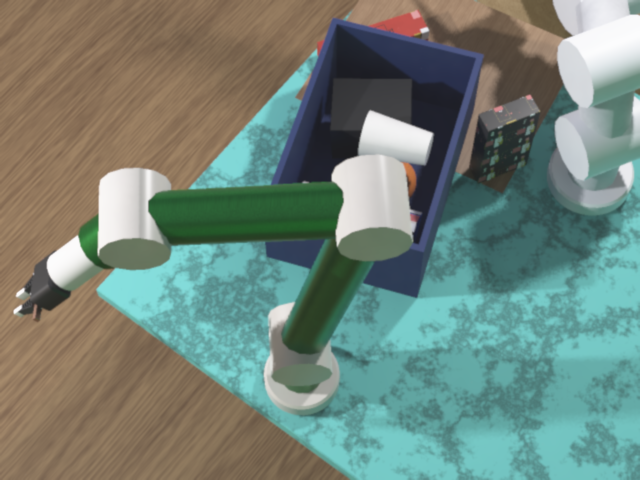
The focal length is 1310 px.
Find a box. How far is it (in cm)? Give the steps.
Pixel: (503, 138)
Opposite edges: (472, 151), (536, 126)
Apparent size = sqrt((536 - 472)**2 + (151 - 126)**2) = 69 px
Real size ~ 11.4 cm
Distance from the camera = focal length * real size / apparent size = 1310 * 11.4 / 69 = 216.4 cm
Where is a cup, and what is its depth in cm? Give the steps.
Pixel: (394, 139)
Opposite edges: (362, 132), (429, 149)
Apparent size = sqrt((429 - 362)**2 + (149 - 132)**2) = 69 px
Real size ~ 11.1 cm
Distance from the camera = focal length * real size / apparent size = 1310 * 11.1 / 69 = 210.7 cm
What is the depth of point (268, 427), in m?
2.87
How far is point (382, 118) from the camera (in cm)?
208.3
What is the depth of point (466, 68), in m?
2.19
